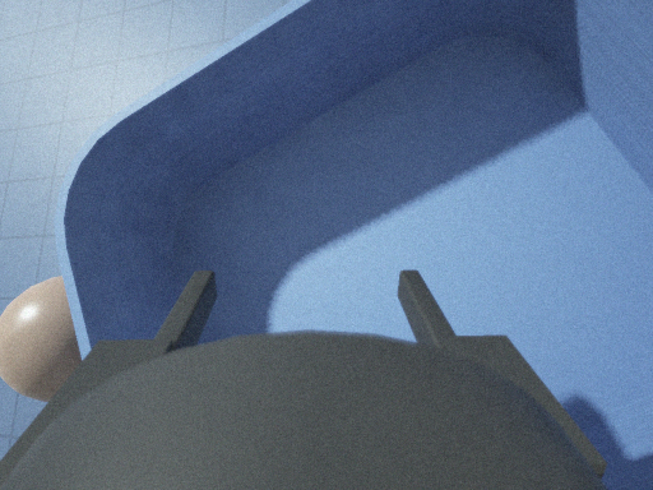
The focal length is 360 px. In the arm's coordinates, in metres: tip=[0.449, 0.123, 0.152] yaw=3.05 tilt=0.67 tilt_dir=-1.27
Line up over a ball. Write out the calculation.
Ball: pixel (38, 341)
Where the gripper would land if lowered straight down: (348, 295)
Offset right in the picture ≈ -0.132 m
Offset up in the picture ≈ -0.020 m
Picture right, in the arm's axes = (cos(yaw), sin(yaw)) = (cos(3.05), sin(3.05)) = (-0.996, 0.091)
Picture up, in the arm's axes = (-sin(yaw), cos(yaw)) = (-0.091, -0.996)
Move = offset right · picture right + offset up · picture up = -0.132 · (-0.996, 0.091) + (-0.020) · (-0.091, -0.996) = (0.133, 0.008) m
Goal = tip + move = (0.449, 0.123) + (0.133, 0.008) = (0.582, 0.131) m
Distance to move = √(0.133² + 0.008²) = 0.133 m
Lined up to begin with (within 0.02 m)? 0.133 ≥ 0.02, so no
